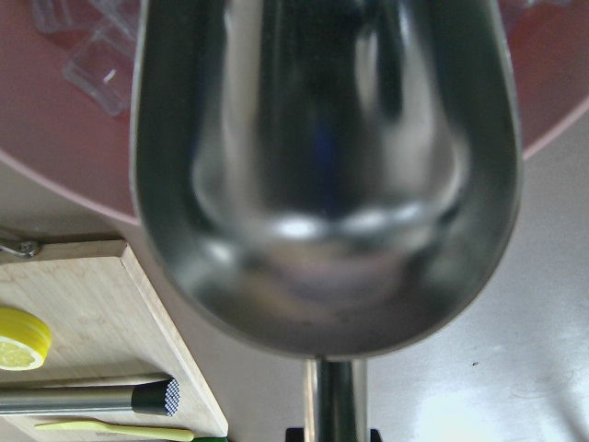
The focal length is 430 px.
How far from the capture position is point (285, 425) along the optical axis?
0.520 m

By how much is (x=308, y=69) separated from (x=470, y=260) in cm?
7.4

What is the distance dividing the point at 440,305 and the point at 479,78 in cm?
6.7

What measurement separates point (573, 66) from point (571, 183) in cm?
14.9

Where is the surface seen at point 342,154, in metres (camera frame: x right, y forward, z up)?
(0.012, 0.111, 0.017)

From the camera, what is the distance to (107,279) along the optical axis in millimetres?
296

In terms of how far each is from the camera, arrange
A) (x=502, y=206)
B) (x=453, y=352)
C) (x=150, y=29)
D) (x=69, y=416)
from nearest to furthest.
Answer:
(x=150, y=29)
(x=502, y=206)
(x=453, y=352)
(x=69, y=416)

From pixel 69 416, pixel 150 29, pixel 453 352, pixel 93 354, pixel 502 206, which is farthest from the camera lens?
pixel 69 416

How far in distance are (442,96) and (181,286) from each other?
85mm

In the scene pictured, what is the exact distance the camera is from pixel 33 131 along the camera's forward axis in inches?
5.59

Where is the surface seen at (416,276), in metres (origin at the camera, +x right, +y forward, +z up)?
(0.033, 0.116, -0.015)

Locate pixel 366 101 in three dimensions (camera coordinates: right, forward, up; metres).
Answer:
(0.018, 0.111, 0.031)

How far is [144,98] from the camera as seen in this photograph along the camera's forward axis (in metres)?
0.107

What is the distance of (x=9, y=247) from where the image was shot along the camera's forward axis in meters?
0.283

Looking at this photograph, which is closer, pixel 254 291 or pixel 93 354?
pixel 254 291

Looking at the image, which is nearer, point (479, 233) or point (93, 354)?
point (479, 233)

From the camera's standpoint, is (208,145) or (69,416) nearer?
(208,145)

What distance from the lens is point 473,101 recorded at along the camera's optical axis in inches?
4.40

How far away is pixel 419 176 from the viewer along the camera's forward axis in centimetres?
10.9

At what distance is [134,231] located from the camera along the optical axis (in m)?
0.288

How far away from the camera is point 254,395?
0.463 meters

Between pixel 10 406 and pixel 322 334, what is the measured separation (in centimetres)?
42.3

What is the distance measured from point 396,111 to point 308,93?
0.076 ft
